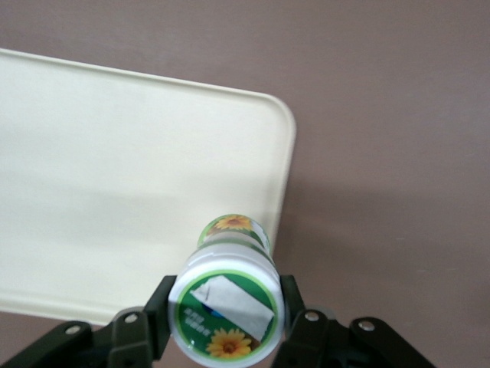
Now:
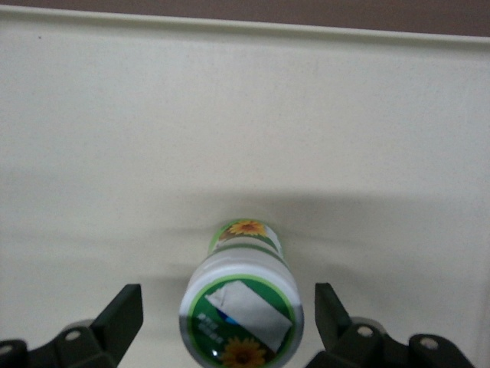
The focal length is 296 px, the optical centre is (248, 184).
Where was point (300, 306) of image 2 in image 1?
moved
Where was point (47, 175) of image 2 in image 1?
out of view
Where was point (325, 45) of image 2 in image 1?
[150, 81]
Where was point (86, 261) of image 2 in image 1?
out of view
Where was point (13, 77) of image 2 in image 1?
out of view
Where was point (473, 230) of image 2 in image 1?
[250, 215]
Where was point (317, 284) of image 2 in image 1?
on the gripper
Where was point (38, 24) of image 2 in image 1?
out of view
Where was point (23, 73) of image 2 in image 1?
out of view
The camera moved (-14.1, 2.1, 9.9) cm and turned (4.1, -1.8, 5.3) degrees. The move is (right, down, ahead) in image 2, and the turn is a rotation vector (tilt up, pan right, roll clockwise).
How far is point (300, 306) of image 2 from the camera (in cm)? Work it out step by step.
Match in image 1: it moved, so can't triangulate
Estimated depth ≈ 12.6 cm
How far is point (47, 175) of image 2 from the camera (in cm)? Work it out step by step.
Match in image 1: out of view, so can't triangulate
Estimated depth ≈ 20.2 cm
